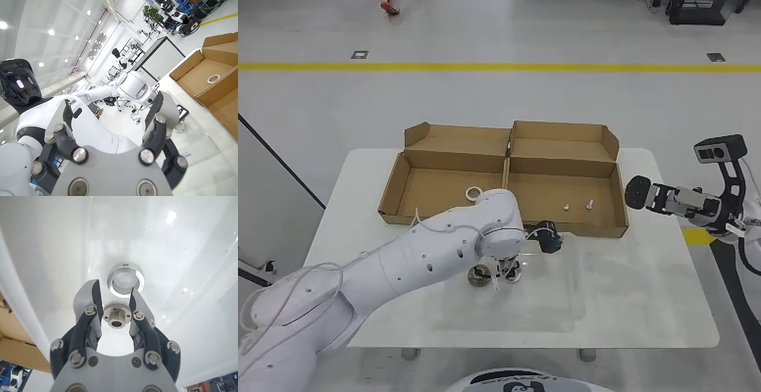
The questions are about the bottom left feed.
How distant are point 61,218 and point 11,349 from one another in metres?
0.433

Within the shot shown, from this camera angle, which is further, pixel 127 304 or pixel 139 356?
pixel 127 304

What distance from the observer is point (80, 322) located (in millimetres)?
77

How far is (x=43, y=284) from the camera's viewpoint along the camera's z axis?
15.9 centimetres

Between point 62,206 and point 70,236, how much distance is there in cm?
3.0

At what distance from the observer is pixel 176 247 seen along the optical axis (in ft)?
0.390

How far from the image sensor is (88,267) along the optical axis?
0.140m

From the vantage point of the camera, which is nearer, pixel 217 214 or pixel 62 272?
pixel 217 214

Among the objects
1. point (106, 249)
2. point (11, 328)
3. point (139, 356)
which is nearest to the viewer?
point (139, 356)

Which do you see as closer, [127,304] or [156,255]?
[156,255]

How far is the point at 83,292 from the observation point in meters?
0.099

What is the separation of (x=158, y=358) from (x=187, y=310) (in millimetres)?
159

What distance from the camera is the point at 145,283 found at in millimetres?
153

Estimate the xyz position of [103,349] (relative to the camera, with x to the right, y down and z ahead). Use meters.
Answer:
(-0.047, 0.171, 0.310)

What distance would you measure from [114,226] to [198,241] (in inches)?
3.81

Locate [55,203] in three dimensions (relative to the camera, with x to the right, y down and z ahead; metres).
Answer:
(-0.067, -0.095, 0.094)

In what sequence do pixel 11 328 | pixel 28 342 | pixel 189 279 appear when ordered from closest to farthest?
pixel 189 279 < pixel 11 328 < pixel 28 342

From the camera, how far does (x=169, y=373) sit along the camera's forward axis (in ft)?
0.195

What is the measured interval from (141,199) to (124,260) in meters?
0.064

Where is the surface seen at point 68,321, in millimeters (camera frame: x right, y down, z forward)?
(-114, 62, 224)

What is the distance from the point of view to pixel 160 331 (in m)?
0.085

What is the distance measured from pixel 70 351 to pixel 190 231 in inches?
6.21

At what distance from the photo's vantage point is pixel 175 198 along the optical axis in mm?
90
